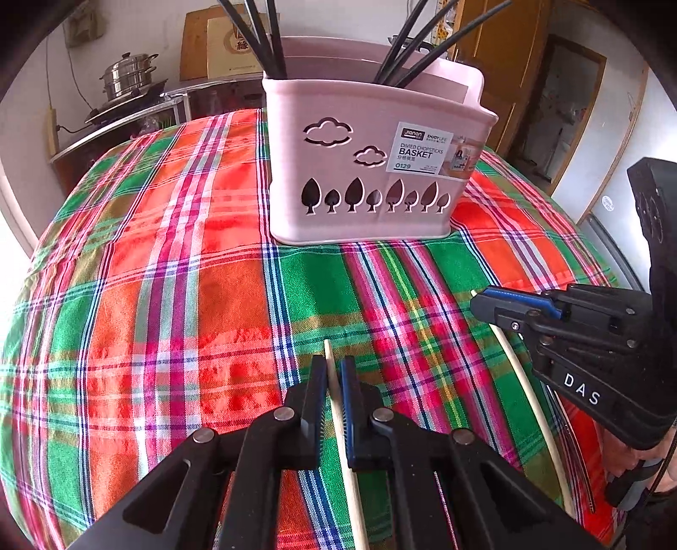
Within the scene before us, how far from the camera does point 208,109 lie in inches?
36.38

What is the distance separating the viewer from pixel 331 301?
14.8cm

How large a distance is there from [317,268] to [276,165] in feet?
0.23

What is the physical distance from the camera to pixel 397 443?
0.07 meters

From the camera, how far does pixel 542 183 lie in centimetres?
232.0

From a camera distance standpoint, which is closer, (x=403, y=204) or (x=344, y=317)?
(x=344, y=317)

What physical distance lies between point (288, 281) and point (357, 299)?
42 mm

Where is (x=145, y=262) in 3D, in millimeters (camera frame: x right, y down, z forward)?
(-136, -24, 149)

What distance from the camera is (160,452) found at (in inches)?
3.43

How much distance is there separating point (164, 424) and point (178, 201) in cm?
18.4

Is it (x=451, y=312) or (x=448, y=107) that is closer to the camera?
(x=448, y=107)

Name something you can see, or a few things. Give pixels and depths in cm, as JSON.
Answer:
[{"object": "tablecloth", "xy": [177, 296], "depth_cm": 13.8}]

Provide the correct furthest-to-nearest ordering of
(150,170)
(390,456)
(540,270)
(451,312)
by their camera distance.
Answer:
(150,170) → (540,270) → (451,312) → (390,456)

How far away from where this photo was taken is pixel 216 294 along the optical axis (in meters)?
0.14

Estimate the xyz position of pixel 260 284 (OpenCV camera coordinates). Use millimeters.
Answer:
(-44, -7, 149)

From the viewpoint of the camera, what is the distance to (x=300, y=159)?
12.9cm

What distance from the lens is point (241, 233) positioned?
0.563 feet

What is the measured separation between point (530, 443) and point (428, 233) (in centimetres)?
17.0
